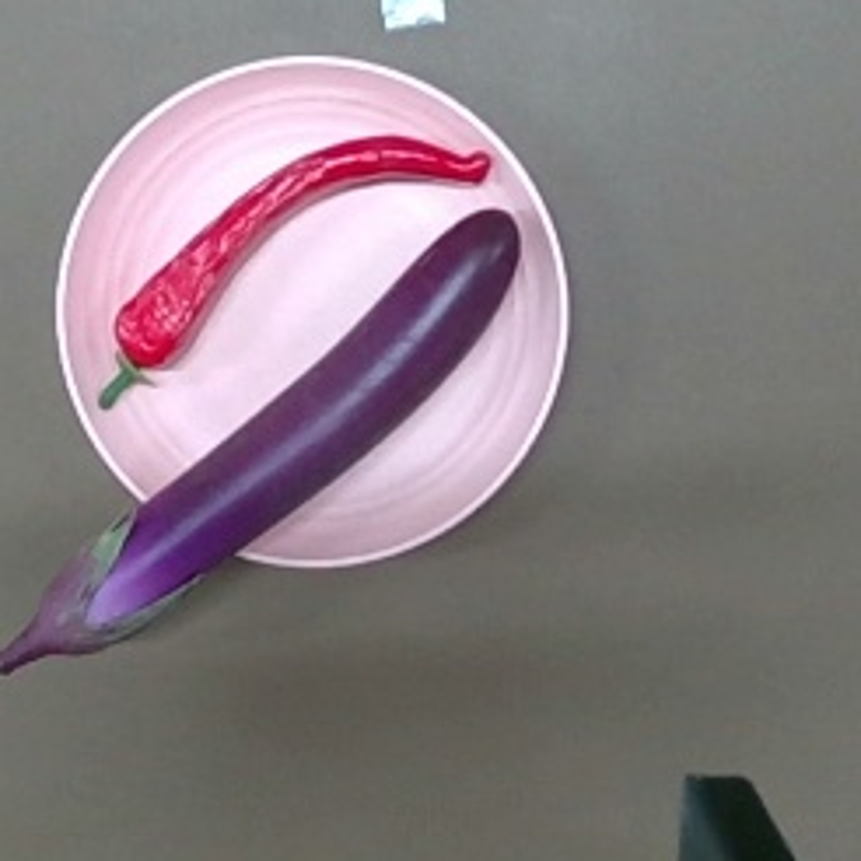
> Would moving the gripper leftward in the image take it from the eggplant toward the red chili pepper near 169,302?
yes
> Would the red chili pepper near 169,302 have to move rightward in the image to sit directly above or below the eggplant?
yes
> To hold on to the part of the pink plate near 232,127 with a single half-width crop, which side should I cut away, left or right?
right
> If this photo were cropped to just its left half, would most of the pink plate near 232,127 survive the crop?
yes
